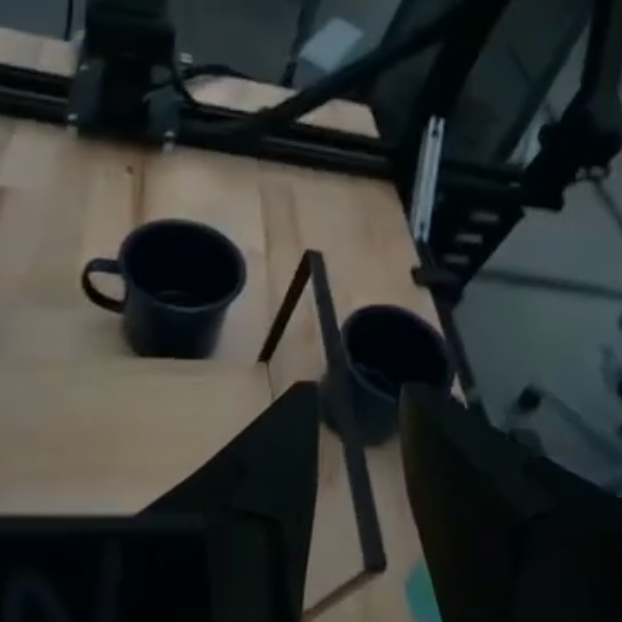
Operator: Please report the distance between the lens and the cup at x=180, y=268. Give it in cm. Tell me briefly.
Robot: Estimated at 50 cm.
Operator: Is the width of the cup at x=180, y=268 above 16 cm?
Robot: No.
